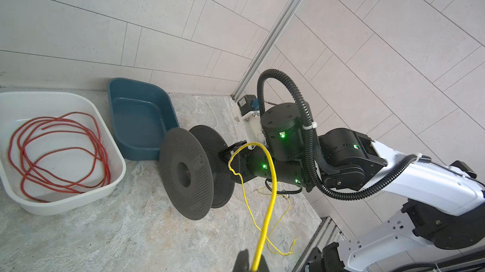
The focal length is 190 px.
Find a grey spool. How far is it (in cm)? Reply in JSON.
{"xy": [183, 163], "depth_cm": 41.9}
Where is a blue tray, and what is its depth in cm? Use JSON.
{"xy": [143, 117], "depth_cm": 58.3}
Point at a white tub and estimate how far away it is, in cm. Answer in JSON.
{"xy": [74, 161], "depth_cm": 40.7}
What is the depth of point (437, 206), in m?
0.293
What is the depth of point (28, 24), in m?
0.387
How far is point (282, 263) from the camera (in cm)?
56.3
